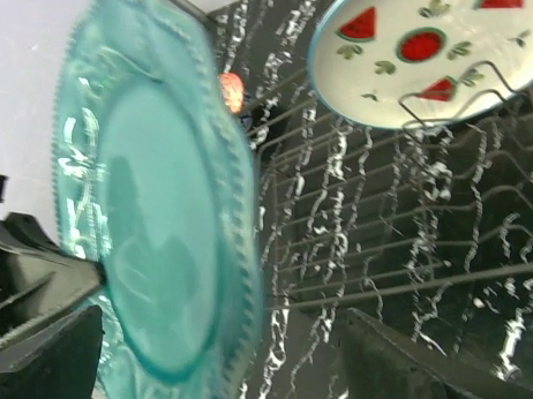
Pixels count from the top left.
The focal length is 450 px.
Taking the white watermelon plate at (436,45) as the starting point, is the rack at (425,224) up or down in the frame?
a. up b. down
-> b
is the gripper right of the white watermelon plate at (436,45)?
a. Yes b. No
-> b
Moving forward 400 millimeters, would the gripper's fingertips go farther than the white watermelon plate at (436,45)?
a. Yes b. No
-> a
